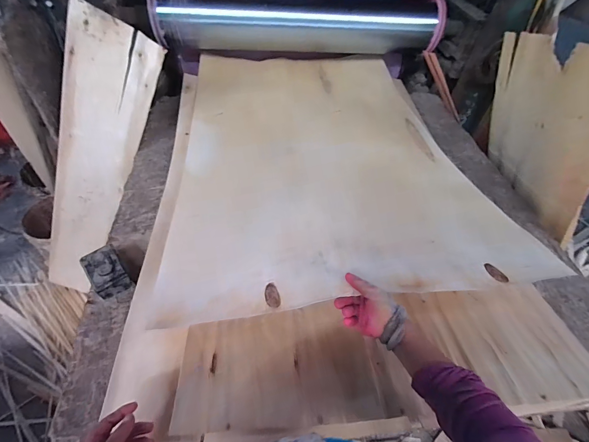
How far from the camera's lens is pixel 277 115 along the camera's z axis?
1145 millimetres

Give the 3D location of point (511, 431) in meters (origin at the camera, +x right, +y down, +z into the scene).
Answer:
(0.268, 0.260, 0.359)

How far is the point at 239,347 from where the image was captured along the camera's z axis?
545mm

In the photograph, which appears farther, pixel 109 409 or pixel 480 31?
pixel 480 31

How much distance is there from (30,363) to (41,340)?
95 mm

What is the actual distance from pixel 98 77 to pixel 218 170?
0.476 m

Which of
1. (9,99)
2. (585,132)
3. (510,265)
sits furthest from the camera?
(9,99)

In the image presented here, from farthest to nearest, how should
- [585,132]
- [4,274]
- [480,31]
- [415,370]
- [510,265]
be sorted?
[4,274] → [480,31] → [585,132] → [510,265] → [415,370]

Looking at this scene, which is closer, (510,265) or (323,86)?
(510,265)

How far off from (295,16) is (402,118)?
626mm

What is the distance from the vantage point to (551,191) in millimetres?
873

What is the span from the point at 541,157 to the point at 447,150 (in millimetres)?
304

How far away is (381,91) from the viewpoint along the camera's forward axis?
118.9cm

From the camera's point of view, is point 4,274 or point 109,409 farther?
point 4,274

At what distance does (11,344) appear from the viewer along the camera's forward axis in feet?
4.321

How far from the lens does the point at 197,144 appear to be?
98.2cm

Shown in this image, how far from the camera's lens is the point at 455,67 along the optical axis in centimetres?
128.4

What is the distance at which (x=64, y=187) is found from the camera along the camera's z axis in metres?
1.140

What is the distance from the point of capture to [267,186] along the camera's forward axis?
2.728 ft

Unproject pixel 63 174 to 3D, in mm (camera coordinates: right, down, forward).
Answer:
(-883, -179, 1111)

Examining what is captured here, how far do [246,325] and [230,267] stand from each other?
12.4 cm

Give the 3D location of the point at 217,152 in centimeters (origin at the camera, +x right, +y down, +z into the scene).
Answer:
(-26.0, -23.1, 98.4)

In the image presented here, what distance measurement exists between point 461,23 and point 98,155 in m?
1.559
